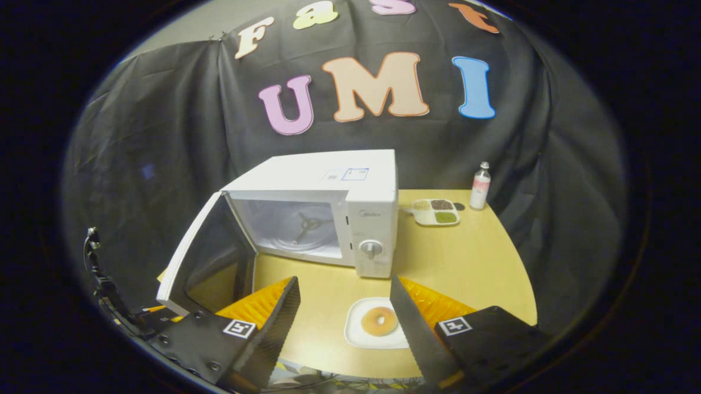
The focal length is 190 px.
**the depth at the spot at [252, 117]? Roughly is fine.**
29 inches

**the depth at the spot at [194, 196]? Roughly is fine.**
29 inches

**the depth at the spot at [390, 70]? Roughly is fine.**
21 inches

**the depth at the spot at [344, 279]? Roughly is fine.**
16 inches

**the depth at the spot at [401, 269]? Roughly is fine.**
16 inches

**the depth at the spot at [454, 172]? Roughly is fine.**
27 inches

